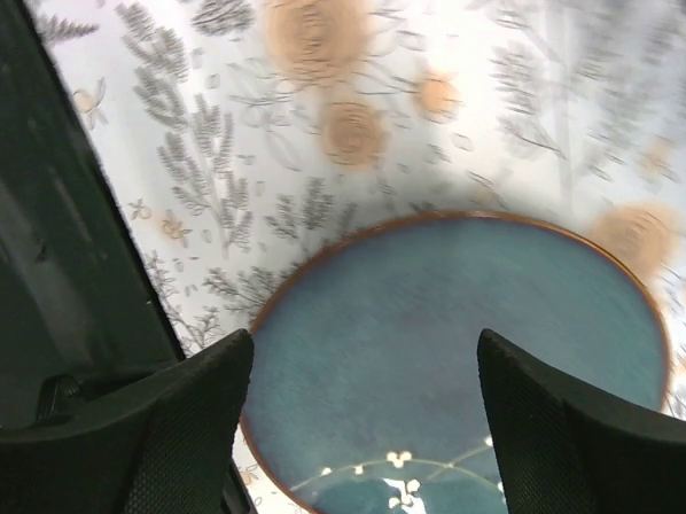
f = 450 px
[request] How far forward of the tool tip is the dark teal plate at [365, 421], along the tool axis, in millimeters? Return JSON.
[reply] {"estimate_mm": 22}
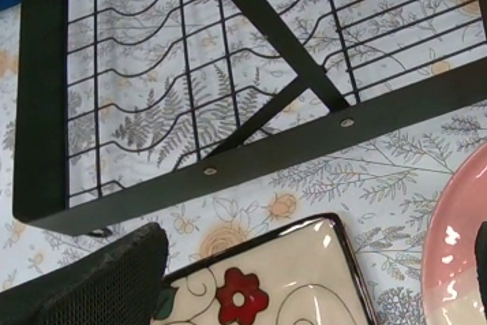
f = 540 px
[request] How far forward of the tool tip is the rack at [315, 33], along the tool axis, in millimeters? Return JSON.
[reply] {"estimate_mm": 268}
